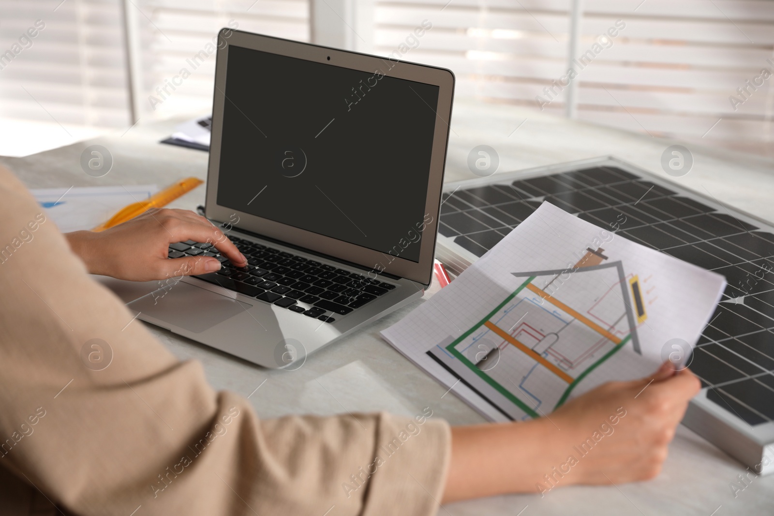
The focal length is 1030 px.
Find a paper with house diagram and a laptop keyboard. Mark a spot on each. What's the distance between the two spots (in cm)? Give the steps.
Paper with house diagram: at (556, 316), depth ~ 94.5 cm
Laptop keyboard: at (288, 280), depth ~ 108.4 cm
Difference in the image plane ~ 26.0 cm
Depth difference = 108.4 - 94.5 = 13.9 cm
Total distance = sqrt(difference in the image plane**2 + depth difference**2) = sqrt(26.0**2 + 13.9**2) = 29.5 cm
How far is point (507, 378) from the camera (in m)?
0.928
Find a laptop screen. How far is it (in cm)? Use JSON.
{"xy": [328, 149], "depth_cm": 111.7}
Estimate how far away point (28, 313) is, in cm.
77.1
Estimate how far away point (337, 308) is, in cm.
103.6
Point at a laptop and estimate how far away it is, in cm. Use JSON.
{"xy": [308, 199], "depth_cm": 114.2}
